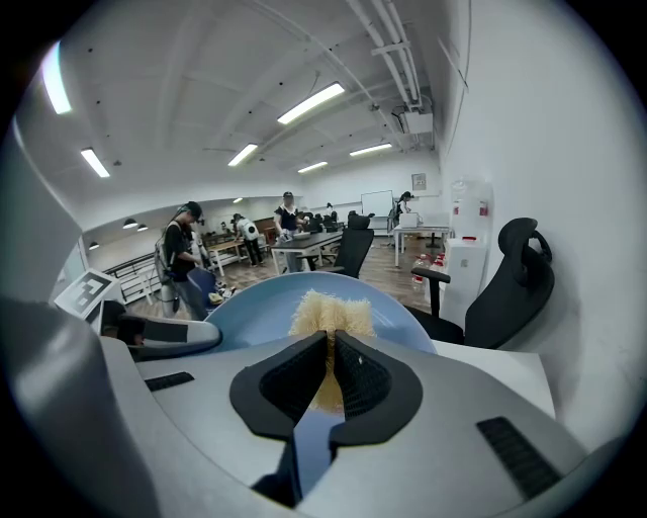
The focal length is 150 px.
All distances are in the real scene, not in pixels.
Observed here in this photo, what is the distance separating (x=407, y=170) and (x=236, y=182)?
5630mm

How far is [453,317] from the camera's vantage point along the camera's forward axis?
41.59 inches

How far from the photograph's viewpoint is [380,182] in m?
4.938

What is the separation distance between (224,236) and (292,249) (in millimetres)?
4111

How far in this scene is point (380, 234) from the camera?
17.900 ft

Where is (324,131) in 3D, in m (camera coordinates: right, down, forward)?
(-0.196, -3.583, 3.541)

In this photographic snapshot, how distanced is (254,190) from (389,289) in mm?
5262

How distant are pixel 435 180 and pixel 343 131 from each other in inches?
126.44

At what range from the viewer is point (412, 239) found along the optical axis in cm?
470.6

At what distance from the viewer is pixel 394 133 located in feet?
9.609

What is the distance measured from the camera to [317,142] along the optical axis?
4145mm

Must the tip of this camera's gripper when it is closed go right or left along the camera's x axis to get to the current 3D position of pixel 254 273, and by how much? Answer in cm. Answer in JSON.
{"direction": "left", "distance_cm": 186.3}

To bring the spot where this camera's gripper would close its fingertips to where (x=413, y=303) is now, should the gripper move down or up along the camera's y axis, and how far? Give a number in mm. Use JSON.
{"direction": "down", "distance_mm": 475}

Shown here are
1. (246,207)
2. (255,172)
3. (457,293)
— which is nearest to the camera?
(457,293)

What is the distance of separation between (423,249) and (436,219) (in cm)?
156.8

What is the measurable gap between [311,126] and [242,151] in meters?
1.904

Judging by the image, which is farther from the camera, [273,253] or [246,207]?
[246,207]

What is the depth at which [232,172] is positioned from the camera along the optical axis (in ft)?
13.091

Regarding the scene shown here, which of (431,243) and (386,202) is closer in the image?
(431,243)

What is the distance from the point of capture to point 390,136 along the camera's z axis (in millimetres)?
3484

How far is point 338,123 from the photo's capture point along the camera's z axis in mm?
3221

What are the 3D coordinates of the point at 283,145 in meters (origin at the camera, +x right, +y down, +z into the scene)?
(-1.457, -3.514, 3.966)

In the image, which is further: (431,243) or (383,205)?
(383,205)

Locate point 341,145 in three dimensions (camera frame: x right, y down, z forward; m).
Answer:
(0.327, -3.691, 4.278)

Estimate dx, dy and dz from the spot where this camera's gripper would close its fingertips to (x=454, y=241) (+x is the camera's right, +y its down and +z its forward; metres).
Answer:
(0.967, -0.196, 0.898)

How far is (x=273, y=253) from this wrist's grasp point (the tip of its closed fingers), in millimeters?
2489

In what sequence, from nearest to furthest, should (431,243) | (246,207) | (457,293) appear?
(457,293), (431,243), (246,207)
